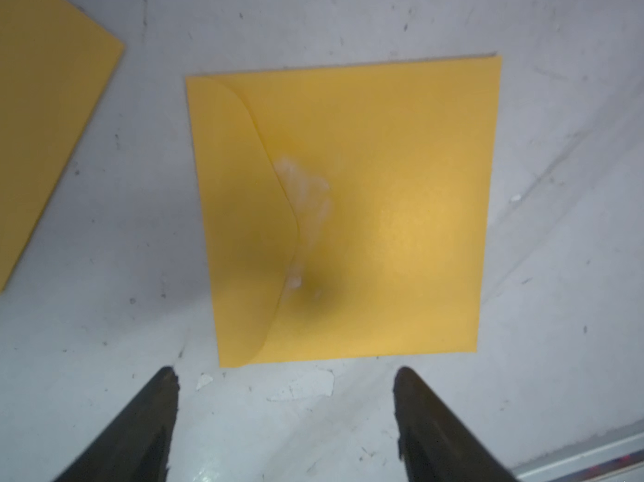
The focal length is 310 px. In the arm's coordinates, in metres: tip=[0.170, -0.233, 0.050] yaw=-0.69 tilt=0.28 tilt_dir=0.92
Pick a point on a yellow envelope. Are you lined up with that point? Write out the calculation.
Yellow envelope: pixel (342, 214)
Where the gripper would land: (290, 319)
Gap right in the picture ≈ 0.020 m
Gap up in the picture ≈ 0.043 m
Picture right, in the arm's axes = (cos(yaw), sin(yaw)) = (cos(-0.69), sin(-0.69)) = (0.771, -0.637)
Picture up, in the arm's axes = (-sin(yaw), cos(yaw)) = (0.637, 0.771)
Move = gap right * picture right + gap up * picture up = 0.020 * (0.771, -0.637) + 0.043 * (0.637, 0.771) = (0.043, 0.020) m
Target = tip + move = (0.170, -0.233) + (0.043, 0.020) = (0.213, -0.213) m
Distance to move = sqrt(0.043^2 + 0.020^2) = 0.047 m
Lined up (within 0.02 m)? 0.047 >= 0.02, so no
